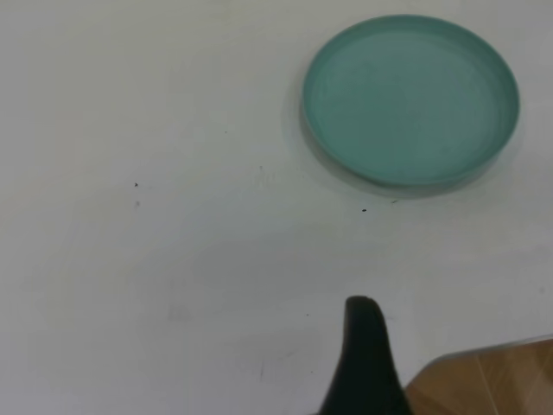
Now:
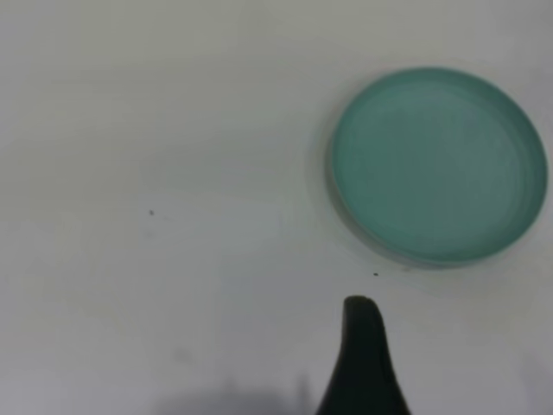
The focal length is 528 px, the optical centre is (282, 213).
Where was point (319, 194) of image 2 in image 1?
[297, 147]
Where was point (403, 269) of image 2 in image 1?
[390, 201]
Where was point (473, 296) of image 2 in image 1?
[463, 216]
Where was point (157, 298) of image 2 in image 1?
[149, 261]
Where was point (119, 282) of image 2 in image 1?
[110, 252]
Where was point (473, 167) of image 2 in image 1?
[443, 100]
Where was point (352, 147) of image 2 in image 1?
[324, 100]
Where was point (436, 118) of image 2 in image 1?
[401, 64]
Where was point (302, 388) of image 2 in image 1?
[304, 326]
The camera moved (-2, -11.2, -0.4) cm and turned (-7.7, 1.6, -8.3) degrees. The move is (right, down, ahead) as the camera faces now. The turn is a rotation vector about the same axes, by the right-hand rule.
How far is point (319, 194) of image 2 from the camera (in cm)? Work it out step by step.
Match in image 1: (297, 147)
Lens distortion: small
Without the rotation = (297, 147) rotated by (7.7, -1.6, 8.3) degrees = (297, 75)
Shift in y = 75 - 194 = -119 px
Pixels from centre = 75 - 213 = -138 px
Depth = (focal length * move down - pixels from centre * move ahead) / shift = (528 * (-11.2) - (-138) * (-0.4)) / (-119) = (-5913.6 - 55.2) / (-119) = -5968.8 / (-119) = 50.2 cm
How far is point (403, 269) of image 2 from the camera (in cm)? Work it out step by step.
Match in image 1: (390, 201)
Lens distortion: small
Without the rotation = (390, 201) rotated by (7.7, -1.6, 8.3) degrees = (382, 145)
Shift in y = 145 - 269 = -124 px
Pixels from centre = 145 - 213 = -68 px
Depth = (focal length * move down - pixels from centre * move ahead) / shift = (528 * (-11.2) - (-68) * (-0.4)) / (-124) = (-5913.6 - 27.2) / (-124) = -5940.8 / (-124) = 47.9 cm
